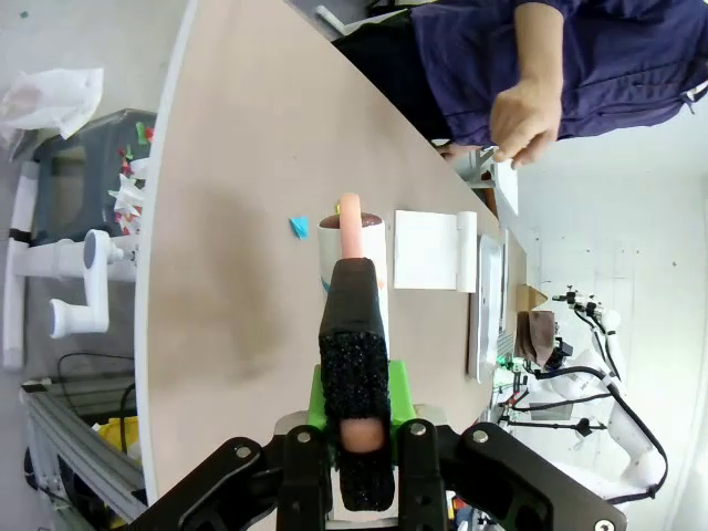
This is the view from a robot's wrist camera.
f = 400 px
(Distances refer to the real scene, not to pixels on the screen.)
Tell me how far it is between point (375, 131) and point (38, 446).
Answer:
As the crow flies, point (375, 131) to point (38, 446) is 95.8 centimeters.
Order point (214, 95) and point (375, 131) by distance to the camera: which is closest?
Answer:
Depth-wise, of point (214, 95) and point (375, 131), the nearer is point (214, 95).
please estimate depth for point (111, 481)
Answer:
From the lens, point (111, 481) is about 42.2 centimeters away.
